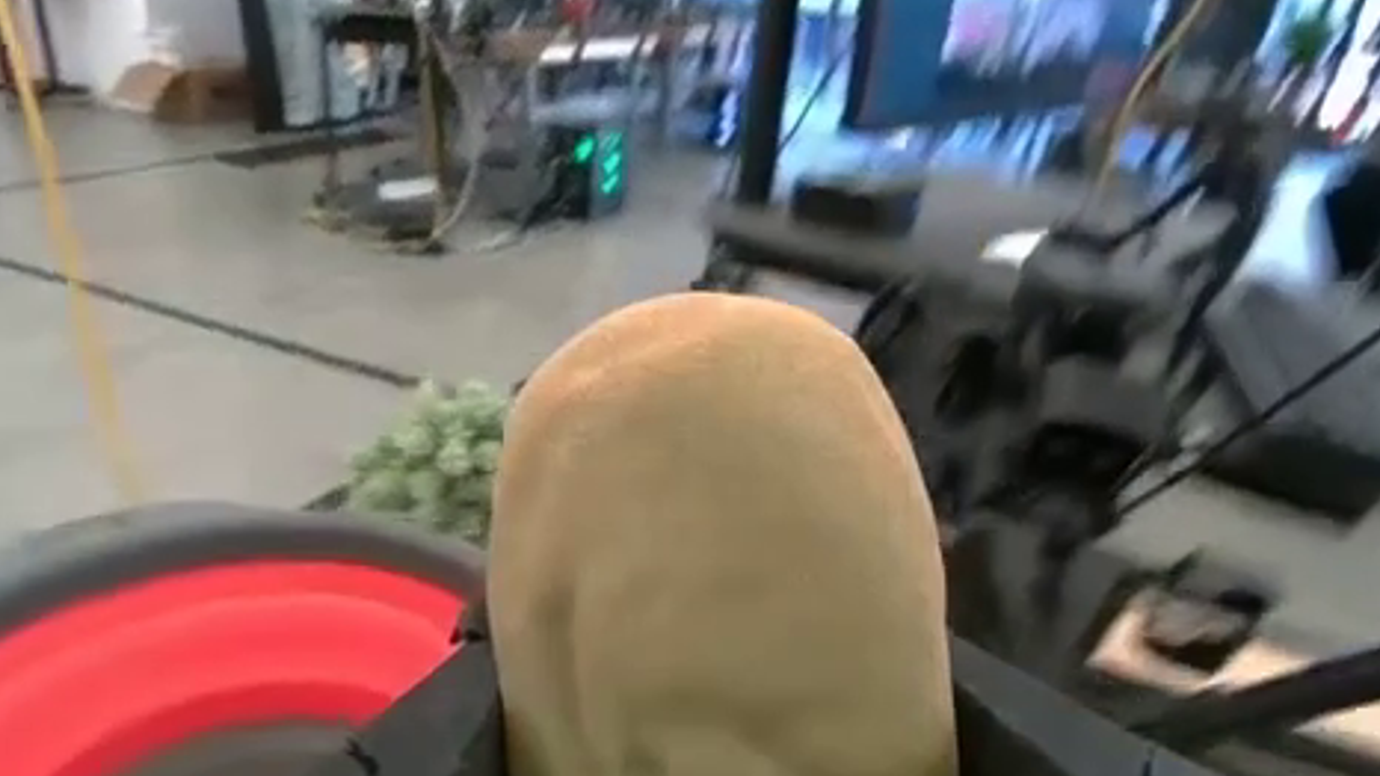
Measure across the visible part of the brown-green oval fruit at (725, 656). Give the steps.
Actual span ≈ 4.0 cm
Opposite edges: (503, 672), (946, 641)
Span in pixels = √((946 - 503)² + (672 - 641)²) = 444 px
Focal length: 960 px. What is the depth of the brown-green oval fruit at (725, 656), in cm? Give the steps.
Depth = focal length · actual span / span in pixels = 960 · 4.0 / 444 = 8.6 cm
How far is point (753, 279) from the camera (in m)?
1.120
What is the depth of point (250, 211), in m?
4.645
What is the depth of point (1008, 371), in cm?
44.9
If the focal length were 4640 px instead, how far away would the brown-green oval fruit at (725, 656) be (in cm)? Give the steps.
Depth = focal length · actual span / span in pixels = 4640 · 4.0 / 444 = 41.8 cm
